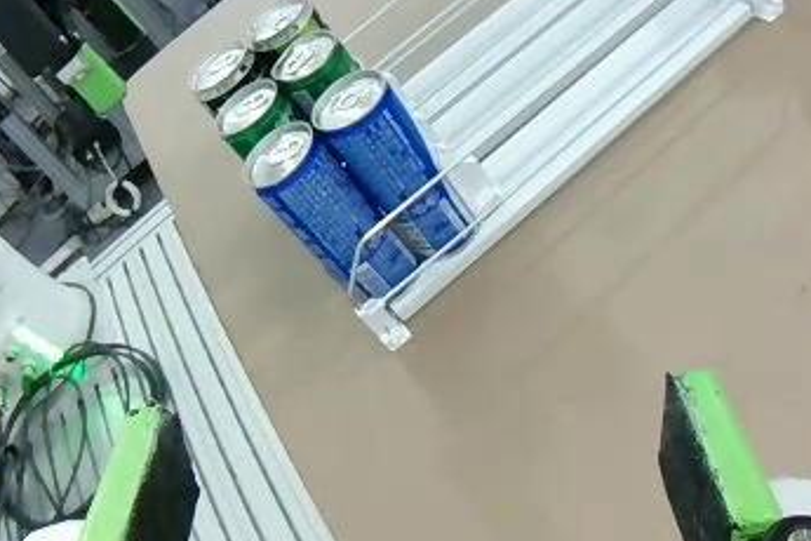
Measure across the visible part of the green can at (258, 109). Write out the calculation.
Physical span ≈ 4.8 cm
Edges: (223, 139), (280, 93)
Span in pixels = √((280 - 223)² + (139 - 93)²) = 73 px
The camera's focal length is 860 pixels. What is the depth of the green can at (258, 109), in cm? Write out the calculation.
Depth = focal length × physical span / span in pixels = 860 × 4.8 / 73 = 56.5 cm
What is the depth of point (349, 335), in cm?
58.4
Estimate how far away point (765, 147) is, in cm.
52.5
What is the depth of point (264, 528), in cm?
69.0
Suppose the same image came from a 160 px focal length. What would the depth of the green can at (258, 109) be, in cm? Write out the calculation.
Depth = focal length × physical span / span in pixels = 160 × 4.8 / 73 = 10.5 cm
